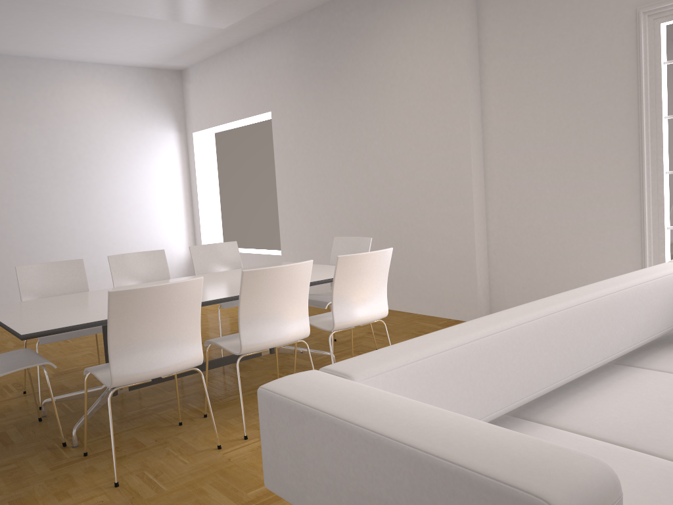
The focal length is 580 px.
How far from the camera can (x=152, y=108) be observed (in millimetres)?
9348

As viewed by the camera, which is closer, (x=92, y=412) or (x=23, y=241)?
(x=92, y=412)

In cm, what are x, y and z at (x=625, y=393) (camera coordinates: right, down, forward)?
(102, 54, 206)

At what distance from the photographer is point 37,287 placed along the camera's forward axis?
4.28m

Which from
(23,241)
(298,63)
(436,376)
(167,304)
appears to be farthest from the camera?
(23,241)

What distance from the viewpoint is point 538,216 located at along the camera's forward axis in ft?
16.8

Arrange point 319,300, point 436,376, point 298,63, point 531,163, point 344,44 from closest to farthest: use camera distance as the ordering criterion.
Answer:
point 436,376 < point 319,300 < point 531,163 < point 344,44 < point 298,63

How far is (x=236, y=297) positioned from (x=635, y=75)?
133 inches

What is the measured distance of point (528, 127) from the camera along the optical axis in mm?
5097

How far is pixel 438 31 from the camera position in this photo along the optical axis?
5522 mm

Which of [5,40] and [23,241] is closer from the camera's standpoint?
[5,40]

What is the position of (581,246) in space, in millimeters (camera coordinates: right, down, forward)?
(2035, 55, 4831)

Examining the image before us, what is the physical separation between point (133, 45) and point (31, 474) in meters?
6.47

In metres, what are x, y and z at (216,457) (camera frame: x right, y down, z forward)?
(-0.61, 1.11, 2.98)

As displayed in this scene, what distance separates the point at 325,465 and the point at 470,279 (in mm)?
4501

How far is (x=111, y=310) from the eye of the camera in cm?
268

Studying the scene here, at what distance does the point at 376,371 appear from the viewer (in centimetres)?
147

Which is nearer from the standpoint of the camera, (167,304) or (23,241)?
(167,304)

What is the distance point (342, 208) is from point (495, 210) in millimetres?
2009

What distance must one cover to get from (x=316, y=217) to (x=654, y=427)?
567 centimetres

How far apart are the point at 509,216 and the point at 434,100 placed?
4.39 ft

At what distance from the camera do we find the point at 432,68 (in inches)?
221

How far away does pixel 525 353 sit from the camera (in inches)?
72.8
